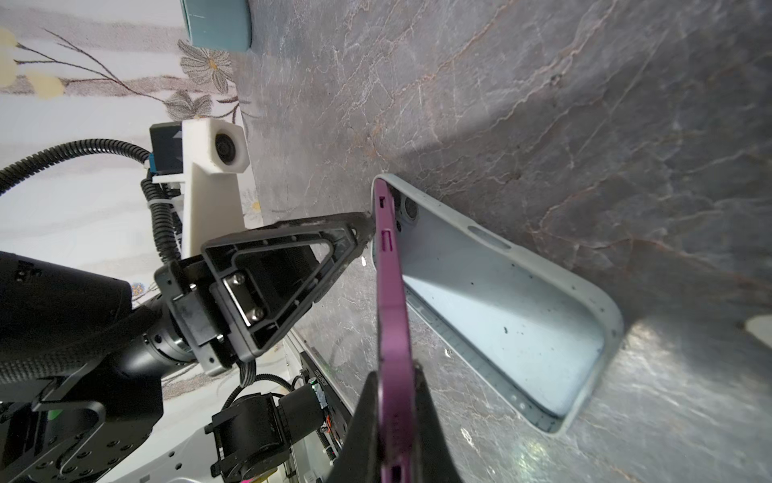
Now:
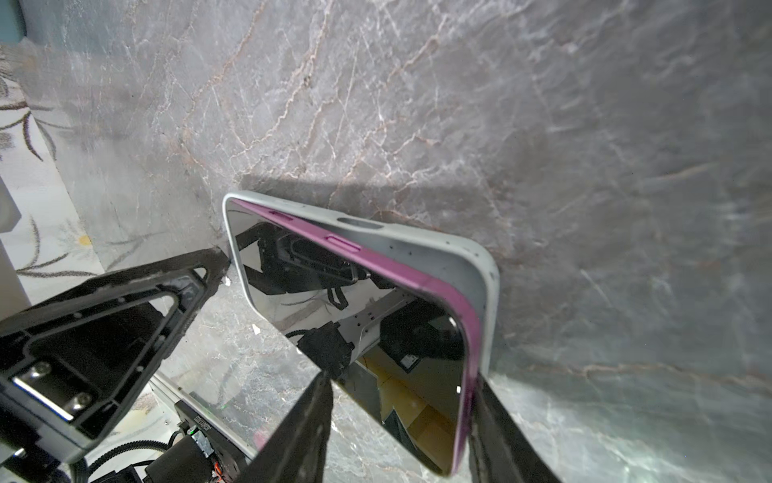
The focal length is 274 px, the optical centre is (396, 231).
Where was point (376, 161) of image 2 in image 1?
[648, 178]
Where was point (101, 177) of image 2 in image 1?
[282, 159]
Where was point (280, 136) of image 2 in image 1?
[493, 138]
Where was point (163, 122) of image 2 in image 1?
[353, 117]
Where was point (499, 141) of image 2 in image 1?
out of view
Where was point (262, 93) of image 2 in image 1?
[483, 93]
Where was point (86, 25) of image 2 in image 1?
[303, 36]
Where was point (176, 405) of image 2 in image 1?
[301, 354]
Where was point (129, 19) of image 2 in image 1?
[345, 27]
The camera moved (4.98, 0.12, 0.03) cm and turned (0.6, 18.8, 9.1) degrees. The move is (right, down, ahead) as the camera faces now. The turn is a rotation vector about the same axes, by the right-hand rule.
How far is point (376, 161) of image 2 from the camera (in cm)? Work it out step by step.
Same point in image 1: (648, 178)
Lens distortion: small
Corrected for the turn = (648, 178) rotated by (-0.6, -18.8, -9.1) degrees = (508, 166)
Parallax in x = 508 − 376 = 132 px
Pixels from centre = 508 − 396 = 112 px
Depth = (focal length × move right − pixels from centre × move ahead) / parallax = (274 × 4.98 − 112 × 0.03) / 132 = (1364.52 − 3.36) / 132 = 1361.16 / 132 = 10.3 cm
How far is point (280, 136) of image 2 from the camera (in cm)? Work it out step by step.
Same point in image 1: (493, 138)
Lens distortion: small
Corrected for the turn = (493, 138) rotated by (-0.6, -18.8, -9.1) degrees = (385, 139)
Parallax in x = 385 − 280 = 105 px
Pixels from centre = 385 − 396 = -11 px
Depth = (focal length × move right − pixels from centre × move ahead) / parallax = (274 × 4.98 − (-11) × 0.03) / 105 = (1364.52 − (-0.33)) / 105 = 1364.85 / 105 = 13.0 cm
